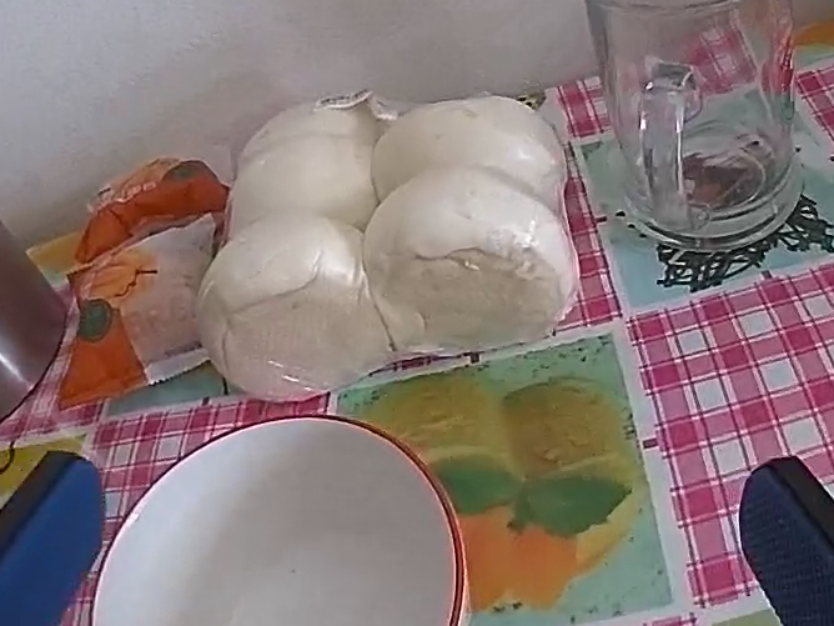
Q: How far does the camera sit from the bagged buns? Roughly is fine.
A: 269 mm
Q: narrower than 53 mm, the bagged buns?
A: No
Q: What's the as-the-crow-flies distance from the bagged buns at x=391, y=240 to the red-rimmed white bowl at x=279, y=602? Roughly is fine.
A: 133 mm
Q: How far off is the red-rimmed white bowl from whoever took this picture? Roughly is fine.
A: 239 mm
